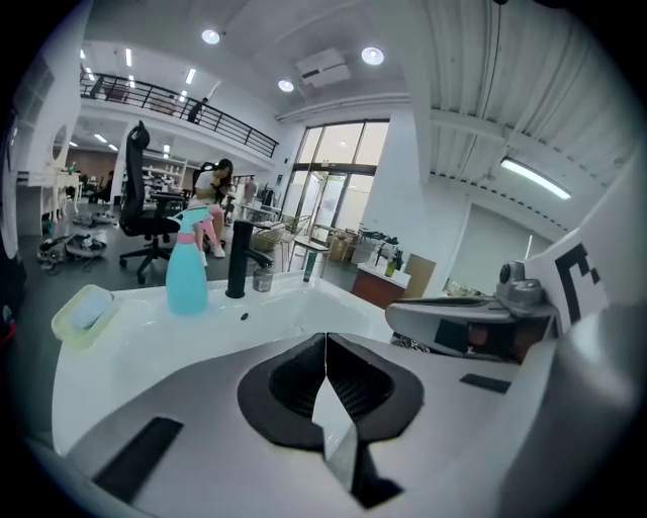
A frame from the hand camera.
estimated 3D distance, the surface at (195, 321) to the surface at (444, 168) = 4.0 metres.
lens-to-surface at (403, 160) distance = 3.1 metres.
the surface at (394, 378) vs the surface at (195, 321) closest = The surface at (394, 378).
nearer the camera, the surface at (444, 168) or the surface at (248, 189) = The surface at (444, 168).
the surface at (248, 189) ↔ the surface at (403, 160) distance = 4.7 metres.
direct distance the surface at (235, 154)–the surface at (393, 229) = 5.3 metres.
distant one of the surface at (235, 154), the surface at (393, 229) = The surface at (235, 154).
